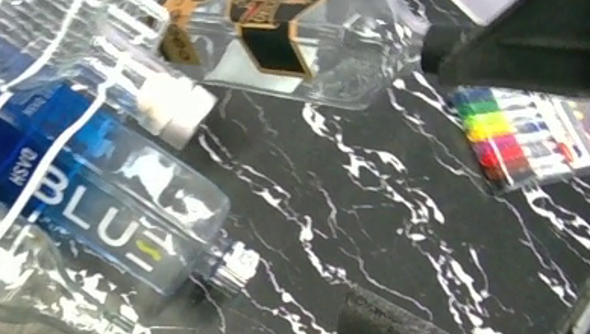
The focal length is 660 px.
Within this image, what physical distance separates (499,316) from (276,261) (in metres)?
0.199

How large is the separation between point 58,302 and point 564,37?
0.305 metres

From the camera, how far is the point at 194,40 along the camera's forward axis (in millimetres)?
381

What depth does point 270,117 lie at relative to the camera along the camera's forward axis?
0.556 metres

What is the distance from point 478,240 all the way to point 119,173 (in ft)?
1.103

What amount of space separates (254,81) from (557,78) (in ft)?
0.492

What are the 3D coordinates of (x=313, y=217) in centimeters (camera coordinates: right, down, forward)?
(1.2, 4.0, 53.0)

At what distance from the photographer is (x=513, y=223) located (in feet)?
2.057

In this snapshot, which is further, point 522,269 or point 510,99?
point 510,99

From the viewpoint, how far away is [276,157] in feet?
1.774

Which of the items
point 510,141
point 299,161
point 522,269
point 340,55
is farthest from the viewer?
point 510,141

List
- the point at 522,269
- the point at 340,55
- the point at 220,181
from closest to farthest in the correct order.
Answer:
the point at 340,55
the point at 220,181
the point at 522,269

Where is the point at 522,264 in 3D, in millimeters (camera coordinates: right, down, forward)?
(189, 85, 609)

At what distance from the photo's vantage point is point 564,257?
0.638 m

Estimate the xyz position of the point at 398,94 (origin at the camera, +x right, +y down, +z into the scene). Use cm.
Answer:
(8.8, -6.4, 63.4)

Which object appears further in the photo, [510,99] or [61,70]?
[510,99]

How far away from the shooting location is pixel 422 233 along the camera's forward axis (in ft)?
1.884

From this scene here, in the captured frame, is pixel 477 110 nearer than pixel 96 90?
No

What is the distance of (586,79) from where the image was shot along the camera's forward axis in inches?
13.65

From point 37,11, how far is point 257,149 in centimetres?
26.7

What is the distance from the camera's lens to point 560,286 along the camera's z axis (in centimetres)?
61.9

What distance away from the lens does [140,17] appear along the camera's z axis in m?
0.369

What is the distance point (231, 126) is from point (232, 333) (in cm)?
16.8
